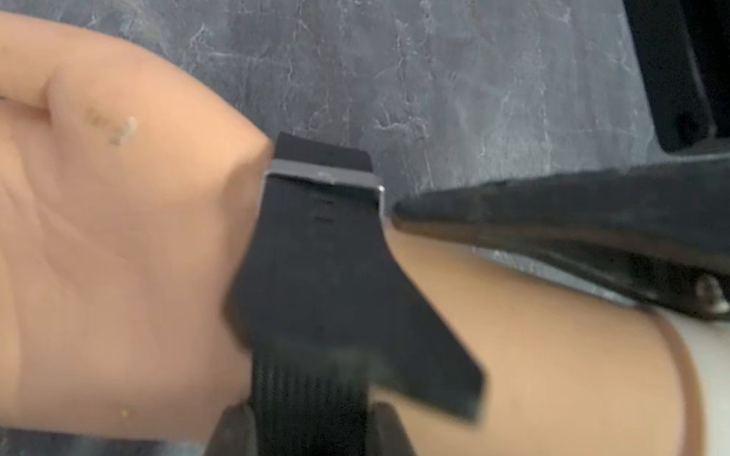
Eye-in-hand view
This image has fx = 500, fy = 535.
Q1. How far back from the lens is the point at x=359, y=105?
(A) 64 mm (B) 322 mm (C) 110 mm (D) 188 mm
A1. D

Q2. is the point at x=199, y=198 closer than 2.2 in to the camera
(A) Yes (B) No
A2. B

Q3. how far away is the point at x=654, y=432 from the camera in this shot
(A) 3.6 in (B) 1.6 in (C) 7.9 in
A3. A

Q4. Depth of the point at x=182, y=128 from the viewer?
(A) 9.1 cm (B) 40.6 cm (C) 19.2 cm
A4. A

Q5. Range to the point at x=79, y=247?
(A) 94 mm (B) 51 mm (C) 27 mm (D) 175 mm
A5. A

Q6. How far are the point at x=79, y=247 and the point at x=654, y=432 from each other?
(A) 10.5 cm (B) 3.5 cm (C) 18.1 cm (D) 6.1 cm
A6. A

